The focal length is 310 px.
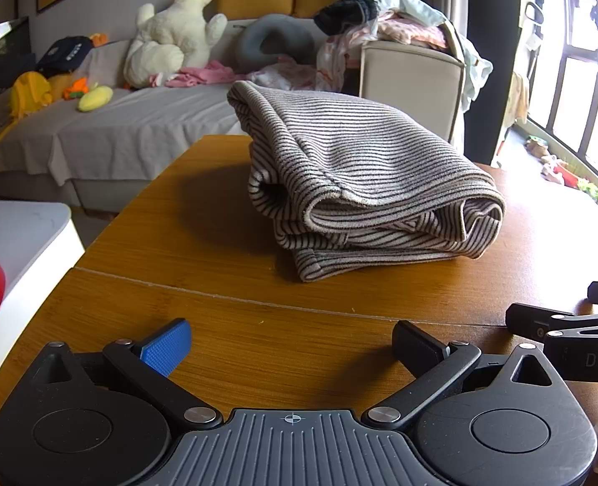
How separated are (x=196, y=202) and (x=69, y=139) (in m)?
1.04

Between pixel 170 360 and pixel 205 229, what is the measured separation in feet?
0.41

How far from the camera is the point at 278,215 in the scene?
16.7 cm

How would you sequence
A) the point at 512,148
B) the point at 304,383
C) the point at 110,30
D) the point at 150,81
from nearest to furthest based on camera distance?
the point at 304,383 < the point at 150,81 < the point at 110,30 < the point at 512,148

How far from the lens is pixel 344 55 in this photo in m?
0.66

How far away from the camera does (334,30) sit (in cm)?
66.2

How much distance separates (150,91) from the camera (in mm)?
1013

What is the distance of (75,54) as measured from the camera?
1189 millimetres

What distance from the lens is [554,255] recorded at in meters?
0.21

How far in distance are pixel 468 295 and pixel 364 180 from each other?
0.10m

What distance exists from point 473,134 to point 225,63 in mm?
1054

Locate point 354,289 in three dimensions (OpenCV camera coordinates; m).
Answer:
(0.033, 0.027, 0.182)

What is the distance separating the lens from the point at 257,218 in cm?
23.8

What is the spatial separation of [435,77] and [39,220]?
2.836 feet

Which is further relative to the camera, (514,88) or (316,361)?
(514,88)

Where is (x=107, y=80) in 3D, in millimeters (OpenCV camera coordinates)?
(-1016, -878, 1284)

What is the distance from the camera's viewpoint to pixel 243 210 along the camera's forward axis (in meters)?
0.25

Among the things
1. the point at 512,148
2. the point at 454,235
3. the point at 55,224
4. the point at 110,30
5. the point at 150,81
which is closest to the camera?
the point at 454,235

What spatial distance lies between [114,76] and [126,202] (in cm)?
87.0

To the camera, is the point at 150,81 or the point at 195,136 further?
the point at 150,81

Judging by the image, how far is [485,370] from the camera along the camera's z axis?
0.08 meters

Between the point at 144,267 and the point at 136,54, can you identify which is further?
the point at 136,54

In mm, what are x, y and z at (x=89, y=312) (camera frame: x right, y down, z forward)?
(-127, 42, 157)
